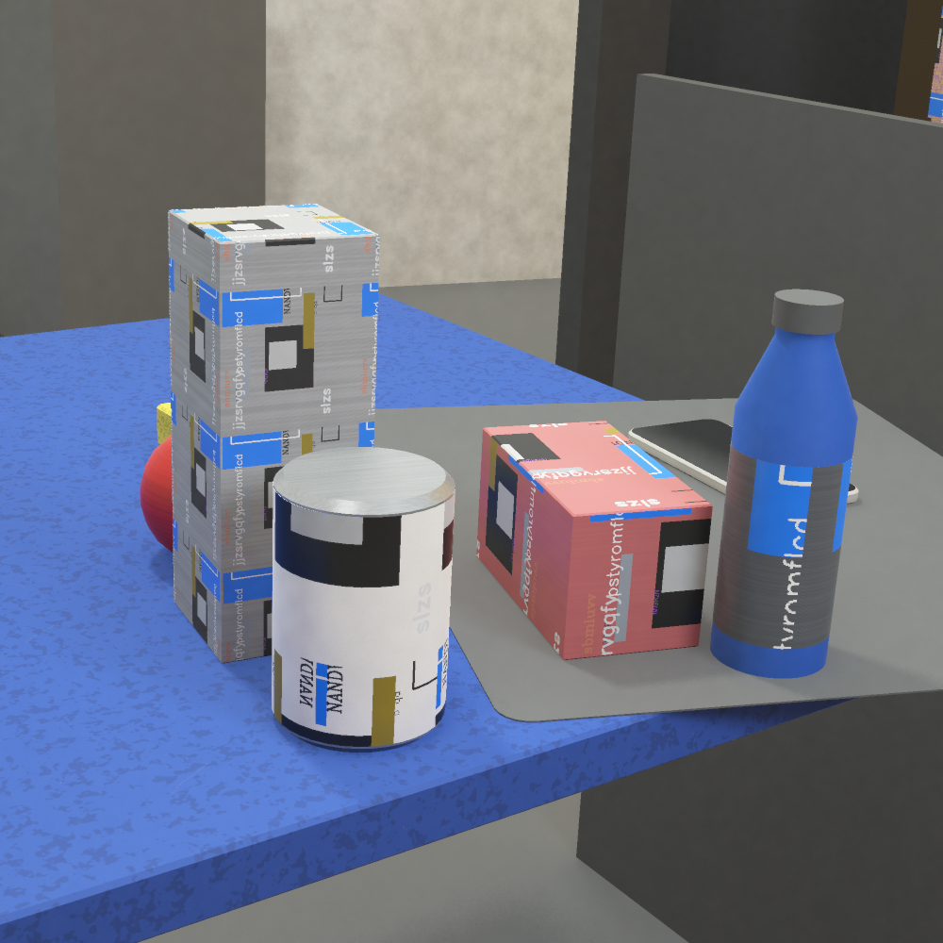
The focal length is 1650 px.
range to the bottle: 73.0cm
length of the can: 12.6cm
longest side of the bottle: 17.7cm
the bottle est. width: 5.4cm
